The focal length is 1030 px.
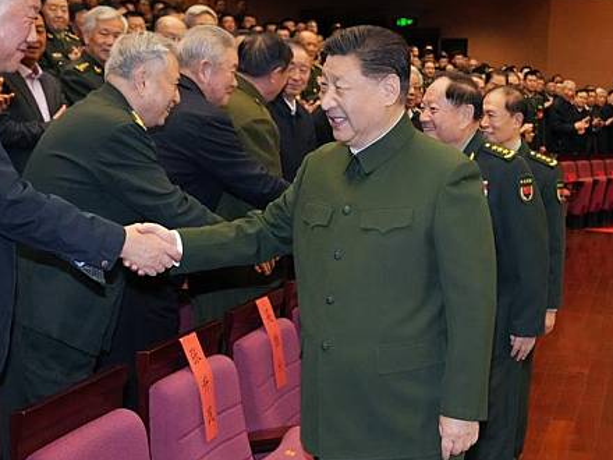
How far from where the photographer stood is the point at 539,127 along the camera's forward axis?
46.0 ft

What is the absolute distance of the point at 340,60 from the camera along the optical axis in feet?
7.95

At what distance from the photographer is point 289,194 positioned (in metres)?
2.78

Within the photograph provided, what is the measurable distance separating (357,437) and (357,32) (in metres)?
0.95

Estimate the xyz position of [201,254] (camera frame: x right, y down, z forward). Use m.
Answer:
(-0.29, 0.07, 2.85)

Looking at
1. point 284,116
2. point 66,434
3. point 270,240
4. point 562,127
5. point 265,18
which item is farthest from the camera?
point 265,18

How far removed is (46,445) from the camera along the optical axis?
218 cm

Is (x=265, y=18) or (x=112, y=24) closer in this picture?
(x=112, y=24)

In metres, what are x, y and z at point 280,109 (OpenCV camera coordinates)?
(-0.12, -0.56, 4.82)

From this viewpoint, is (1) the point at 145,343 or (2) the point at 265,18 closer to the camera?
(1) the point at 145,343

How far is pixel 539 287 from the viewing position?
3689 millimetres

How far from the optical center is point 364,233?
2.41 meters

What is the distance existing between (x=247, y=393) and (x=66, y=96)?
8.67ft

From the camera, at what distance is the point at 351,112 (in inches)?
95.5

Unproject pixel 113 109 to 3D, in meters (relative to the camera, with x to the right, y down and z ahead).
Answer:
(-0.59, -0.37, 3.17)

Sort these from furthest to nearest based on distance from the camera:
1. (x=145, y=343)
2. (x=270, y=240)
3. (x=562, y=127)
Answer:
(x=562, y=127) → (x=145, y=343) → (x=270, y=240)

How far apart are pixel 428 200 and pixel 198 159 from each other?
1.63 metres

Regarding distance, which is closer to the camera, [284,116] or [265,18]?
[284,116]

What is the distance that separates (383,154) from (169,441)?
3.12 feet

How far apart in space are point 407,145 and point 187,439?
990 mm

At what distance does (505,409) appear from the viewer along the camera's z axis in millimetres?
3877

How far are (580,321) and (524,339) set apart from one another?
4507mm

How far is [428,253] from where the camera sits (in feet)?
7.85
